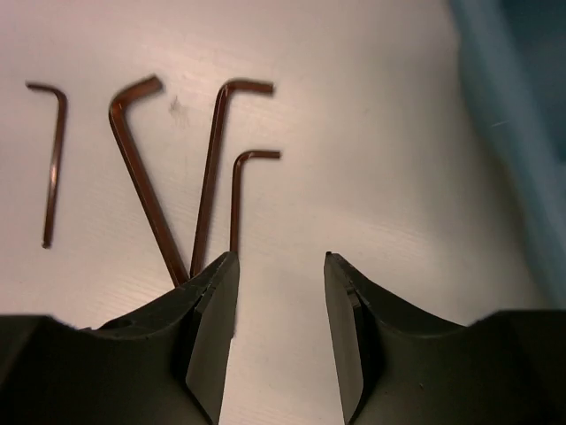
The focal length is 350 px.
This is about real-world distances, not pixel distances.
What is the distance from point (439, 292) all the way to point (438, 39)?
185 millimetres

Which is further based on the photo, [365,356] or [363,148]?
[363,148]

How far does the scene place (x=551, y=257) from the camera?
0.169 m

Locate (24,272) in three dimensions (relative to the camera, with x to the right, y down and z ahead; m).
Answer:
(-0.206, 0.049, 0.278)

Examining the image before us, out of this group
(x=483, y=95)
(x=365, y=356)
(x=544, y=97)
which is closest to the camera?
(x=365, y=356)

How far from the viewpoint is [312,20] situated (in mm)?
253

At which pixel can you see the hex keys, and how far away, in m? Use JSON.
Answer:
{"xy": [212, 169], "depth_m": 0.261}

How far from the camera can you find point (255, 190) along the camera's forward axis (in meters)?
0.263

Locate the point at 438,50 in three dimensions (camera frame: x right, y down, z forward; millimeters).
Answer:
(114, -116, 249)

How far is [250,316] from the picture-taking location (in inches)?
10.60

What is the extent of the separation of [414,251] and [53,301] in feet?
0.939

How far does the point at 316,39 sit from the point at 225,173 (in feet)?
0.391

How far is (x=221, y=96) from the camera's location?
25.6cm

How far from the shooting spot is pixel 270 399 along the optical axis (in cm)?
27.3

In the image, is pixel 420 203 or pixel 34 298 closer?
pixel 420 203

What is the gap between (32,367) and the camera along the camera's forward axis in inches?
1.38

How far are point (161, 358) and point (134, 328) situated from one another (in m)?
0.012

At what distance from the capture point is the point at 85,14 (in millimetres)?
262
